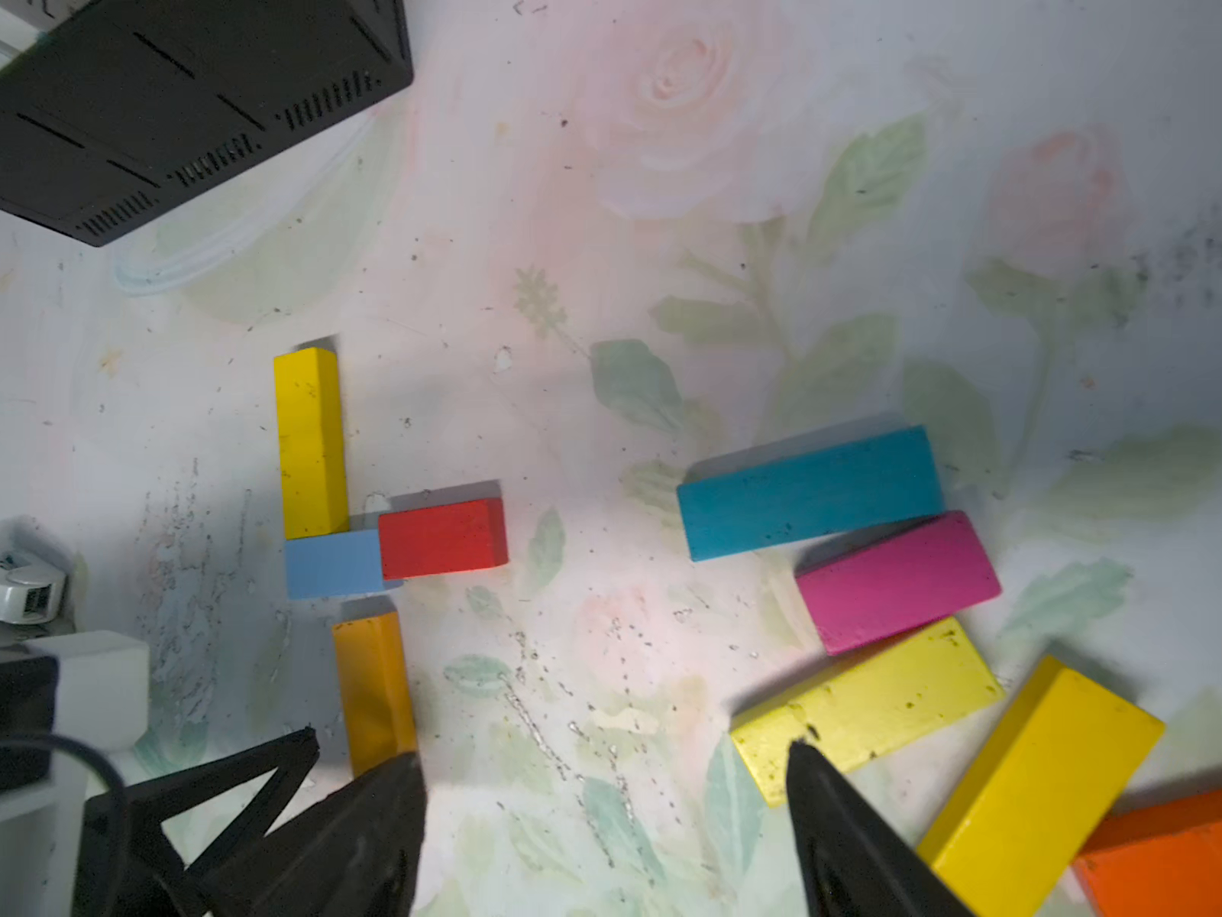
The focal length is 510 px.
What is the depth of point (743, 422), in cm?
21.2
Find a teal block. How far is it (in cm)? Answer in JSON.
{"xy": [808, 491], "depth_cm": 19.0}
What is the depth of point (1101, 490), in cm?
17.5
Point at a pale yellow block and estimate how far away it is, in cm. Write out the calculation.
Pixel: (868, 706)
Endpoints: (744, 764), (977, 652)
Size in the image = √((977 - 744)² + (764 - 652)²) = 259 px
True size ≈ 8.8 cm
Distance = focal length × true size / size in the image = 510 × 8.8 / 259 = 17.3 cm
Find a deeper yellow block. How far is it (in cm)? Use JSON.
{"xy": [1039, 777], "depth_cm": 16.7}
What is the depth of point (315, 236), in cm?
28.6
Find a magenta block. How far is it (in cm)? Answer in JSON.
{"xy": [896, 591], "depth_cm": 18.1}
